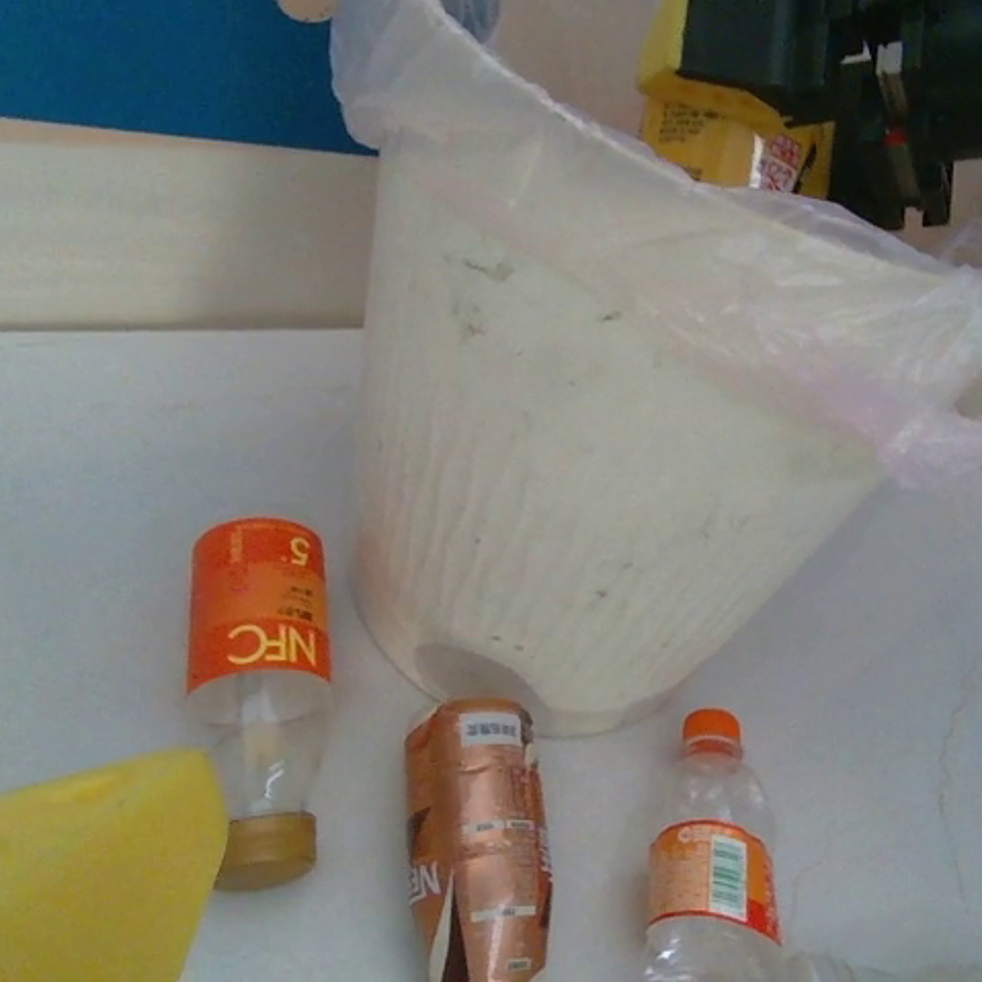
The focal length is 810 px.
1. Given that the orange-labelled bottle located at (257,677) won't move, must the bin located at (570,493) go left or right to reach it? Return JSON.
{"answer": "left"}
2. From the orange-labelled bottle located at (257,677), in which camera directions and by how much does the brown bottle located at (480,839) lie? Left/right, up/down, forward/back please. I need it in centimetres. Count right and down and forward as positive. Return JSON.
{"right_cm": 9.5, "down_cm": 5.8, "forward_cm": -1.9}
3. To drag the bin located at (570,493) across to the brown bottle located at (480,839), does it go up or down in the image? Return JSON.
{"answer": "down"}
